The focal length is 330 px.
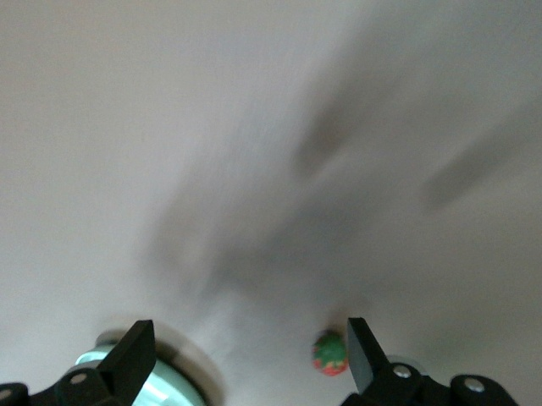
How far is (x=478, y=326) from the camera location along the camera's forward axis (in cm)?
22.0

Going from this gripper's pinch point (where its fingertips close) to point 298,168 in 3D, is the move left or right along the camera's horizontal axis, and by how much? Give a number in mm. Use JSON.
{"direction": "right", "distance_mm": 27}

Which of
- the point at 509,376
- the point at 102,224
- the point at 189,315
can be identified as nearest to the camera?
the point at 509,376

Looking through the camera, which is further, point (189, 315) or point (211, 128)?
point (189, 315)

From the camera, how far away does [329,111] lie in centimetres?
18.3

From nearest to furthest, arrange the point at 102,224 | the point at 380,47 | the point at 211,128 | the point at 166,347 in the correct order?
1. the point at 380,47
2. the point at 211,128
3. the point at 102,224
4. the point at 166,347

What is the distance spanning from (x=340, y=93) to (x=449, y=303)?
6.15 inches

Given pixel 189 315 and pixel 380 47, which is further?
pixel 189 315

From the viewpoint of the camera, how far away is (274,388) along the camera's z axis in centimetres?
33.0

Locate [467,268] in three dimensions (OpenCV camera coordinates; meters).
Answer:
(0.121, 0.040, 0.202)

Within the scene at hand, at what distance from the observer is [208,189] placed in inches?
9.26

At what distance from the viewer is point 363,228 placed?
0.692ft

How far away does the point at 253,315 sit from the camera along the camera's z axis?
285 mm

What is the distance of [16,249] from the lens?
0.357 meters

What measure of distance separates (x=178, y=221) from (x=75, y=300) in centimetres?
21.0

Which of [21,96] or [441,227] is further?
[21,96]

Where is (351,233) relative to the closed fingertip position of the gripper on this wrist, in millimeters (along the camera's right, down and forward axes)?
(62, -40, 52)

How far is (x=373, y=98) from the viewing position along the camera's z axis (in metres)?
0.172

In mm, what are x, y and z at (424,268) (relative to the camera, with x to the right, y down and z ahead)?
(98, 42, 211)

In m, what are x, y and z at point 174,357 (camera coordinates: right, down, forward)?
(-0.109, 0.170, 0.362)

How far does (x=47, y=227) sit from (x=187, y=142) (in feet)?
0.659

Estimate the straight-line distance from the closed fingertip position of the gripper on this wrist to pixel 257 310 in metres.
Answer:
0.122

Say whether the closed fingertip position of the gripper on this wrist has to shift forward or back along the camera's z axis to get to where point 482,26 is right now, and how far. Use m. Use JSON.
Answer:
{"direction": "back", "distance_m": 0.019}

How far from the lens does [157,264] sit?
0.294 m

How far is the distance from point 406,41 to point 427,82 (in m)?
0.022

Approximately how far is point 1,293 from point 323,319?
42.1 centimetres

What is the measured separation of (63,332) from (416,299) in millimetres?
428
